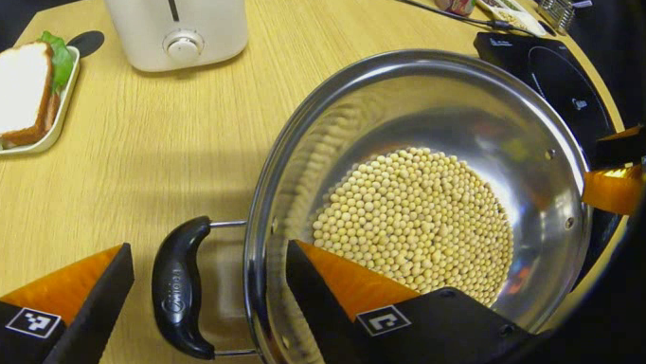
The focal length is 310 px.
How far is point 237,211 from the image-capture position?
0.20 metres

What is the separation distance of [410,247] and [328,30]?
0.26 m

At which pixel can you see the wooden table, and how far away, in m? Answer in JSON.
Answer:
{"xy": [142, 156], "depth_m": 0.198}

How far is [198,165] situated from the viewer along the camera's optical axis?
0.21 meters

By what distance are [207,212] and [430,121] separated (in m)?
0.18

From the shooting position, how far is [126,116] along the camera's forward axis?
0.21 metres

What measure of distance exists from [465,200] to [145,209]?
0.779 ft

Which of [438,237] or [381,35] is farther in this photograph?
[381,35]

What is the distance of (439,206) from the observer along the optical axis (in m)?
0.22

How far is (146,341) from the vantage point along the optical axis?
0.15 m

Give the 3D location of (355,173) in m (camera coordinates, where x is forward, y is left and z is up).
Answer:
(0.217, -0.024, 0.006)

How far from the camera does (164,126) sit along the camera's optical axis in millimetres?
212

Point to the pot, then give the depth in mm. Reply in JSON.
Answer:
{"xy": [416, 156], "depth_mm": 232}

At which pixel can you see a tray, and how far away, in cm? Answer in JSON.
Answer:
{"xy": [65, 97], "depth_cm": 18.3}

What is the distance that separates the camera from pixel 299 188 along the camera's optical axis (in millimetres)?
177

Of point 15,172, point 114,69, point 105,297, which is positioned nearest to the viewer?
point 105,297

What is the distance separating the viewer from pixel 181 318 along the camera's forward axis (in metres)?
0.11

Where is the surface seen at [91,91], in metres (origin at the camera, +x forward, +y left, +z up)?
(0.210, 0.214, 0.091)

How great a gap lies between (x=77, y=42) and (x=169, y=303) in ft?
1.16

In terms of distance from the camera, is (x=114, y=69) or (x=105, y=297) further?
(x=114, y=69)
